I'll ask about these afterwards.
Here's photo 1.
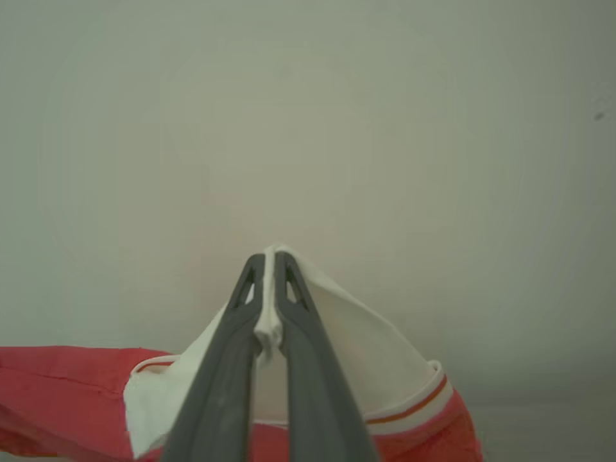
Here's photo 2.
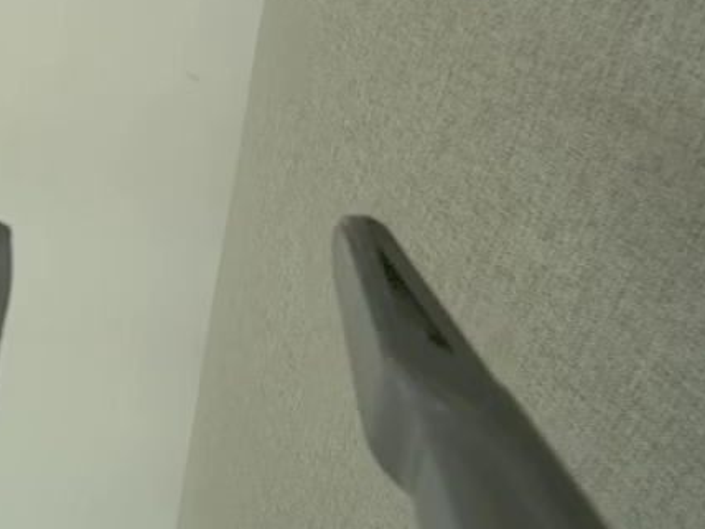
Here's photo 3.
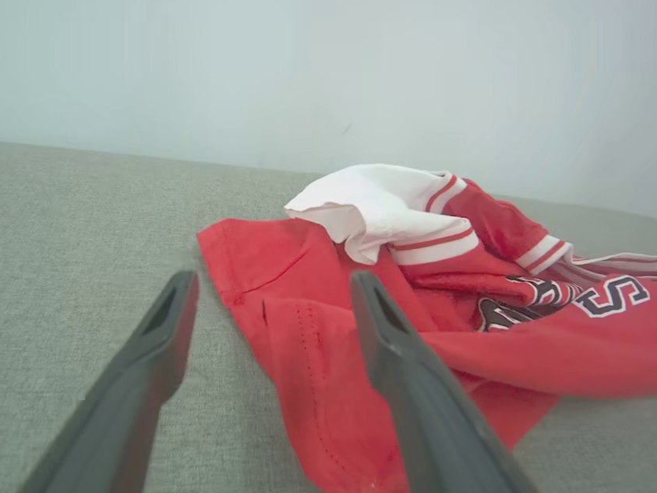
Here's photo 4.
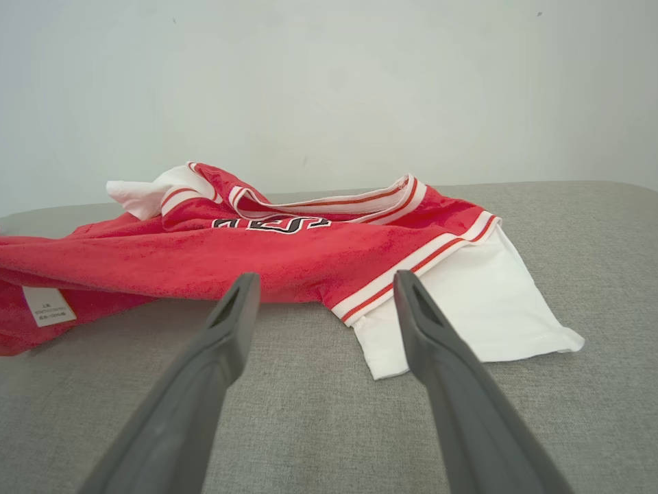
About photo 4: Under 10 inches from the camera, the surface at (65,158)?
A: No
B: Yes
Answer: A
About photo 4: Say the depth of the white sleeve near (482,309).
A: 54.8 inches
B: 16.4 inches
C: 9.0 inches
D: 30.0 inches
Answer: C
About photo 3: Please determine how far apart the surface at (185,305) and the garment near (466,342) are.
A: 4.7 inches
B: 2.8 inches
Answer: A
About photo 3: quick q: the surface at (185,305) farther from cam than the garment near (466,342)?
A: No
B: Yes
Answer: A
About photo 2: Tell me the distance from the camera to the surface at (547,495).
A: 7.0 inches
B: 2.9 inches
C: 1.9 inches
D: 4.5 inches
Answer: B
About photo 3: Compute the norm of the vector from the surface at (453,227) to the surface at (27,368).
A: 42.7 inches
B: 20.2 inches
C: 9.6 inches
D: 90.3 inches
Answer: C
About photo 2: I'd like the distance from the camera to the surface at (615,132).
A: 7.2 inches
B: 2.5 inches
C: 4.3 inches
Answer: A
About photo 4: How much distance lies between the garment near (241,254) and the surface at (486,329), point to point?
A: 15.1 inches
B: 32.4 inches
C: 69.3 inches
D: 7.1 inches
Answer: D
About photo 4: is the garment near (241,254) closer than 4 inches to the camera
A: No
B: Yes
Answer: A
